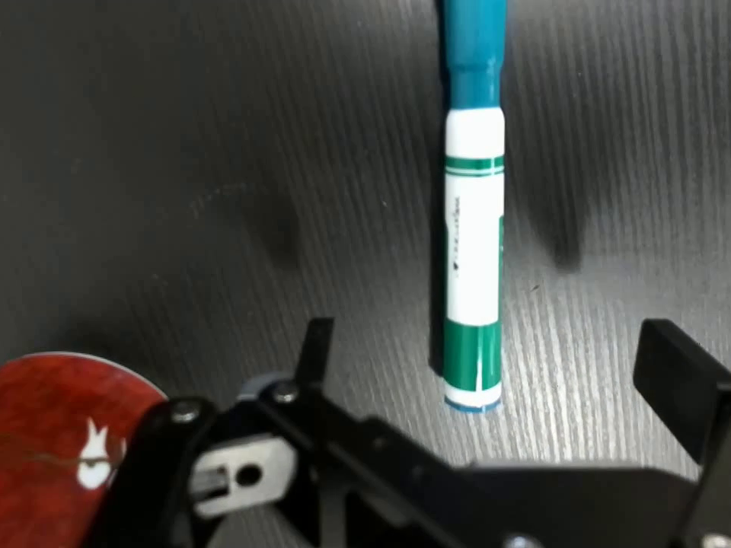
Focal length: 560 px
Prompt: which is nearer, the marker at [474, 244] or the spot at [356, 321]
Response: the marker at [474, 244]

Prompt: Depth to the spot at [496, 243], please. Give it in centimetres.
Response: 17.0 centimetres

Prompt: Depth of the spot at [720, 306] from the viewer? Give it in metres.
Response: 0.194 metres

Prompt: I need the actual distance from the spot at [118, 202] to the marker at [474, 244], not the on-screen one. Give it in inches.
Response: 4.5 inches

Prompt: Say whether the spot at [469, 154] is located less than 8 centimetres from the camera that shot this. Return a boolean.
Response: false

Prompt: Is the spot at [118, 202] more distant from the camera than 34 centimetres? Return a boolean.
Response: false

